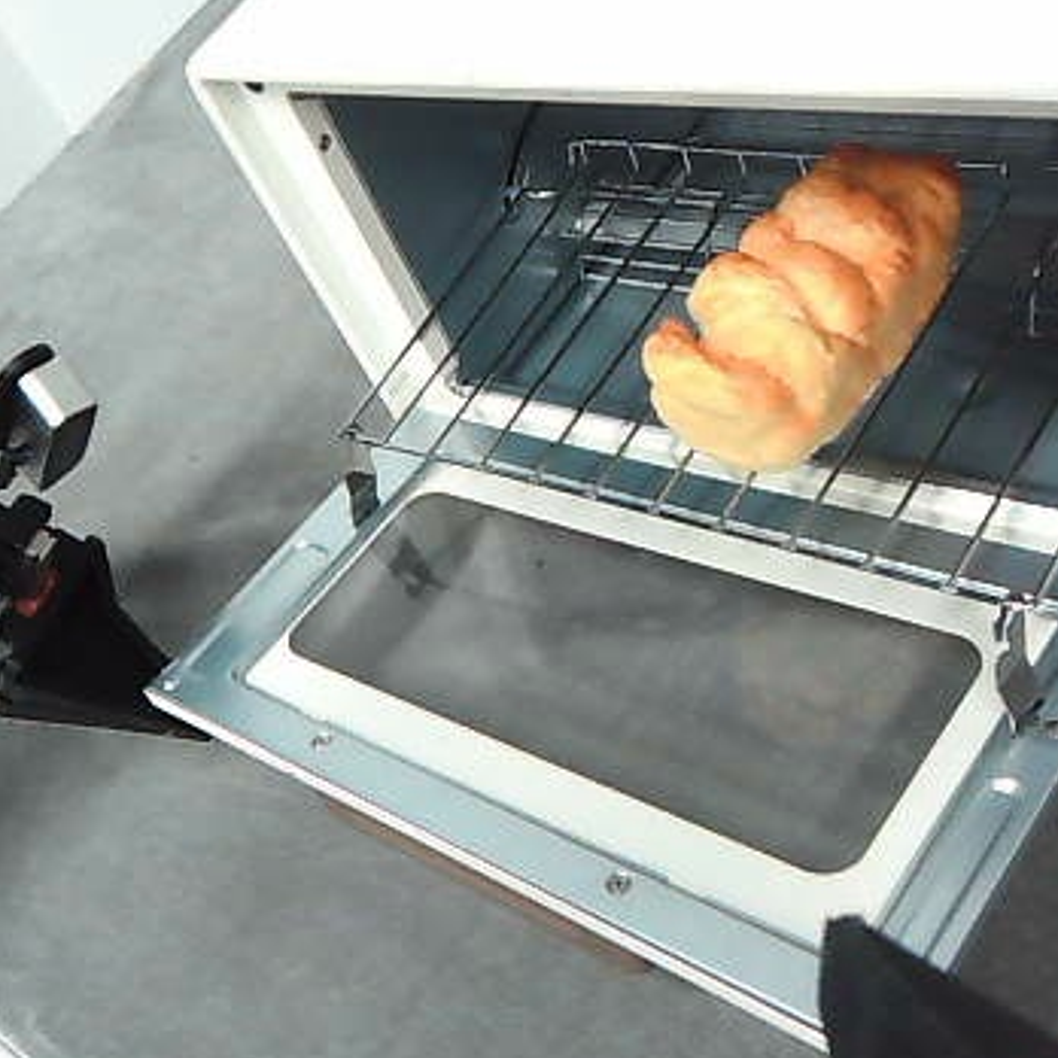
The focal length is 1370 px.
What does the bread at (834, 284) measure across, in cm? 5.7 centimetres
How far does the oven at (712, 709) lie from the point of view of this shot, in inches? 18.2 inches
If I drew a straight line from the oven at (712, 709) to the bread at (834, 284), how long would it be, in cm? 14.9 centimetres
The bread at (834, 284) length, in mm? 106 millimetres
